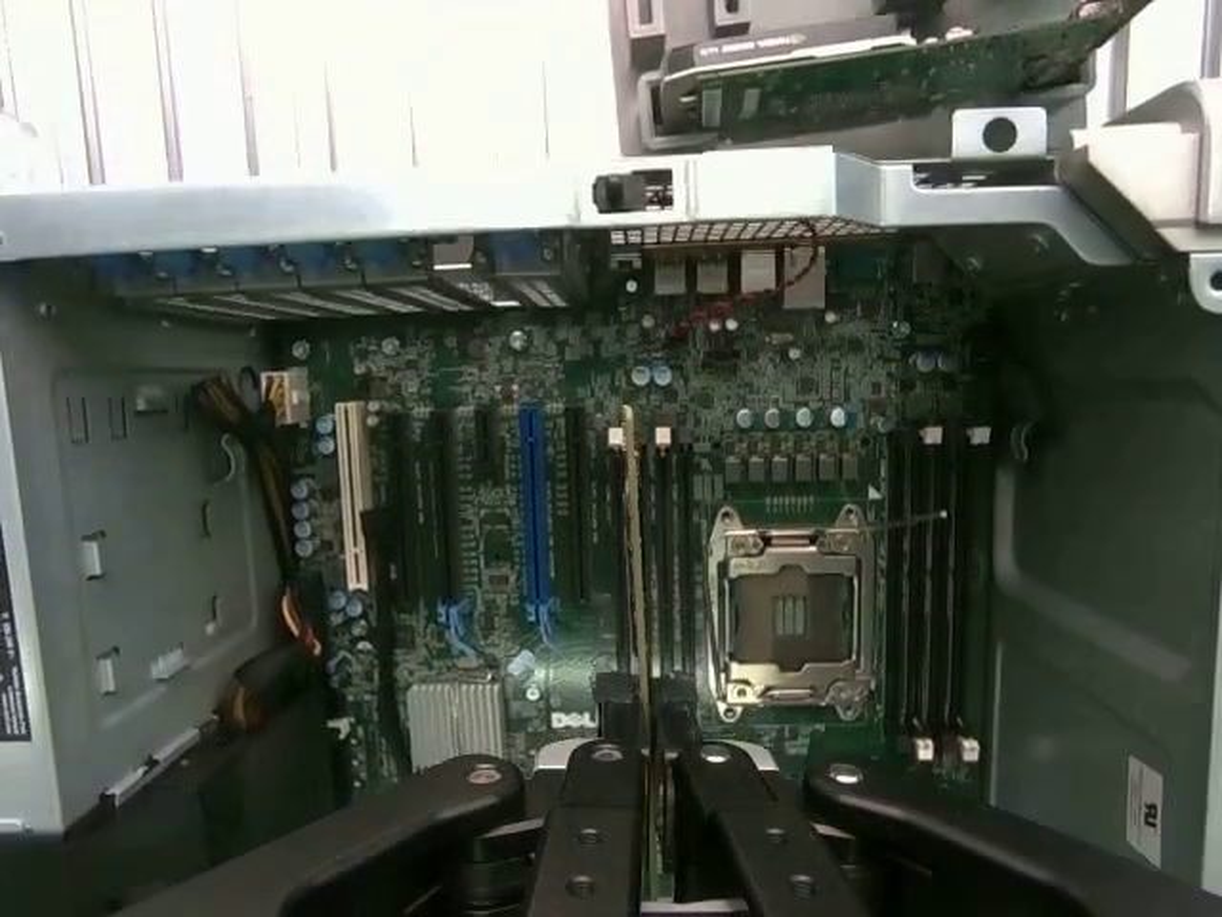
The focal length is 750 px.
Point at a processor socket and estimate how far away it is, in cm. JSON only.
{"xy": [791, 591], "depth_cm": 34.6}
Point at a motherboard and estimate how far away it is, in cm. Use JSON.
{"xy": [701, 476], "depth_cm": 34.4}
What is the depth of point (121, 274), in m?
0.232
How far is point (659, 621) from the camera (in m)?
0.352
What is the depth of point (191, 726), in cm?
28.2
